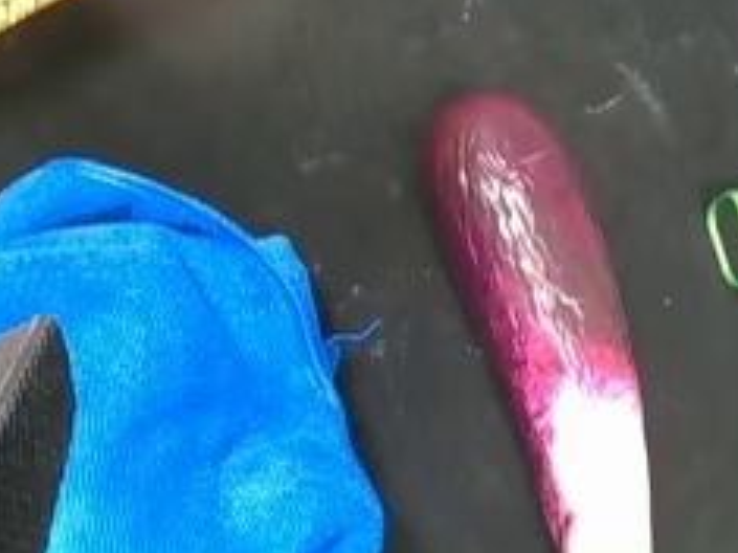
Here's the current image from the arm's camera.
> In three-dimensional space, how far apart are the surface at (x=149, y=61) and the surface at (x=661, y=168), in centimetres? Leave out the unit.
16.9
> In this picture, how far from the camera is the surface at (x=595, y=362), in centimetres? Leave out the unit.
27.7
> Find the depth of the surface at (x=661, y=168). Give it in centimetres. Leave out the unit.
34.2
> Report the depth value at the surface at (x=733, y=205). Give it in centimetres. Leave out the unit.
33.1
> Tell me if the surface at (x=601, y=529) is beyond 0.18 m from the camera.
yes
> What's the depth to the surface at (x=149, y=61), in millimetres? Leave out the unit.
320
